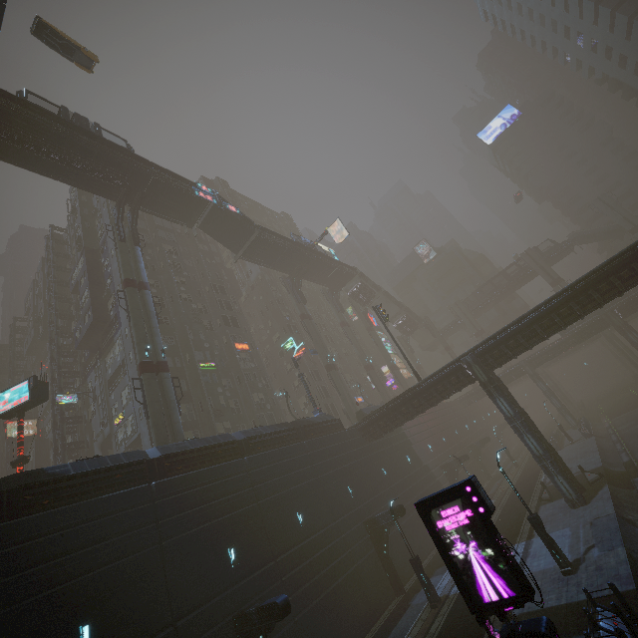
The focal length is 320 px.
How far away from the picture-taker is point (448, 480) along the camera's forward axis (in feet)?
125

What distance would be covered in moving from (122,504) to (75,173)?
30.0 m

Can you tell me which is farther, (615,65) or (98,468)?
(615,65)

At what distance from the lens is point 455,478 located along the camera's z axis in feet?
123

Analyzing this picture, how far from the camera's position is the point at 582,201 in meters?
71.2

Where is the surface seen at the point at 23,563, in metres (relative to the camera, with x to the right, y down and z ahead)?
(-11.05, 9.15, 11.92)

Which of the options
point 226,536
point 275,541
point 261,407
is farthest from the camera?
point 261,407

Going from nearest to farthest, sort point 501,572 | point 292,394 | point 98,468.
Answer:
point 501,572 → point 98,468 → point 292,394

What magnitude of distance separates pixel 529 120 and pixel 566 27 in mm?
25049

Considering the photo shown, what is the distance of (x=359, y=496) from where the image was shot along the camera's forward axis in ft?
86.5

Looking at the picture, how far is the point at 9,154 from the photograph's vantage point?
1048 inches

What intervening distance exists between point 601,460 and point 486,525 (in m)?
28.8

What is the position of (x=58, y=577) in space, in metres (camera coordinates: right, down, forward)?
(-10.05, 9.97, 12.30)

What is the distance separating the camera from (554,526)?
66.9 ft

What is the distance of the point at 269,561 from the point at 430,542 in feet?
58.1

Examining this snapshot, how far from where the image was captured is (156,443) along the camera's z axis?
2233 centimetres

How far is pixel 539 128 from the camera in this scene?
7819cm

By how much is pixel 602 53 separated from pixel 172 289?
79815mm

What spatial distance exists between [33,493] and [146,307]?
17.7 metres

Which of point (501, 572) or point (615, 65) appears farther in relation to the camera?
point (615, 65)

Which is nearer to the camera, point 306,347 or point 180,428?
point 180,428

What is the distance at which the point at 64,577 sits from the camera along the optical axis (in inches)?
488

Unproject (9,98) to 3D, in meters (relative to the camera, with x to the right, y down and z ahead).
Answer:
(-23.82, -16.99, 24.55)
